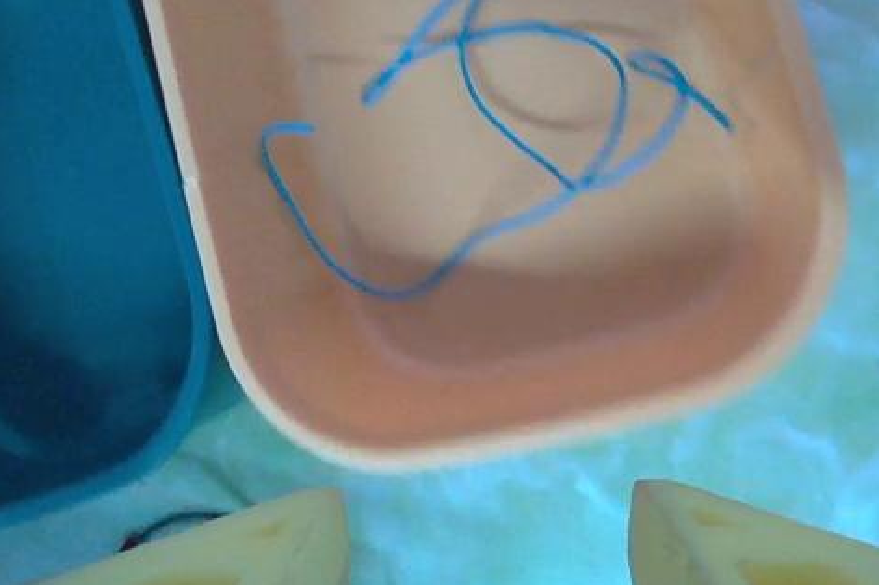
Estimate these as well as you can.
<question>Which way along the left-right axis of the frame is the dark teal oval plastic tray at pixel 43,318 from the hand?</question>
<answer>left</answer>
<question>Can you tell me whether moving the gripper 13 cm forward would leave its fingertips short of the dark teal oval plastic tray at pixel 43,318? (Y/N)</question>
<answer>Y</answer>
